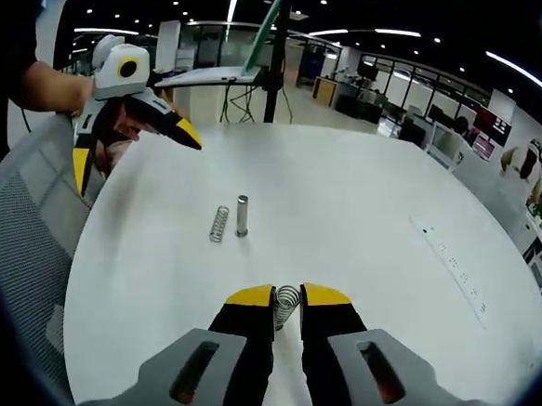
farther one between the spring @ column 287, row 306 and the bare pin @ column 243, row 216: The bare pin.
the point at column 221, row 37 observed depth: 384.7 cm.
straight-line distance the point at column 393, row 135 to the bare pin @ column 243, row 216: 518.7 cm.
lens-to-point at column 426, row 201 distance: 38.3 cm.
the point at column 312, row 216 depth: 29.1 cm.
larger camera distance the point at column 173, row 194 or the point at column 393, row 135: The point at column 393, row 135.
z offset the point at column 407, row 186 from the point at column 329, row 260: 18.9 cm.
